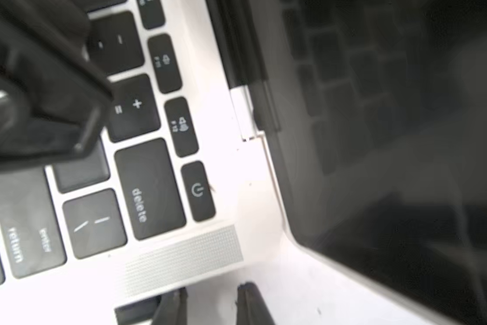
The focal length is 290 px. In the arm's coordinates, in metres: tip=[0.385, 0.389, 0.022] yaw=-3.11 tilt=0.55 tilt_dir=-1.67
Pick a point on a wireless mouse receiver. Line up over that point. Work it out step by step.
Wireless mouse receiver: at (136, 314)
Going straight down, the gripper lands at: (214, 295)
Error right in the image ≈ -0.025 m
Error up in the image ≈ -0.005 m
Image right, in the arm's axes = (cos(yaw), sin(yaw)) = (cos(-3.11), sin(-3.11)) = (-1.000, -0.032)
Image up, in the arm's axes = (-sin(yaw), cos(yaw)) = (0.032, -1.000)
Move = error right × image right + error up × image up = -0.025 × (-1.000, -0.032) + (-0.005) × (0.032, -1.000) = (0.025, 0.006) m
New position = tip + move = (0.385, 0.389) + (0.025, 0.006) = (0.410, 0.395) m
Length of the move = √(0.025² + 0.006²) = 0.026 m
Lined up before the move (within 0.02 m)? 0.026 ≥ 0.02, so no
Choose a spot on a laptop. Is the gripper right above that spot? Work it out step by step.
Laptop: at (258, 215)
Going straight down, the gripper lands at: (214, 295)
Error right in the image ≈ 0.014 m
Error up in the image ≈ 0.025 m
Image right, in the arm's axes = (cos(yaw), sin(yaw)) = (cos(-3.11), sin(-3.11)) = (-1.000, -0.032)
Image up, in the arm's axes = (-sin(yaw), cos(yaw)) = (0.032, -1.000)
Move = error right × image right + error up × image up = 0.014 × (-1.000, -0.032) + 0.025 × (0.032, -1.000) = (-0.013, -0.025) m
New position = tip + move = (0.385, 0.389) + (-0.013, -0.025) = (0.372, 0.364) m
Length of the move = √((-0.013)² + (-0.025)²) = 0.028 m
Lined up (within 0.02 m)? 0.028 ≥ 0.02, so no
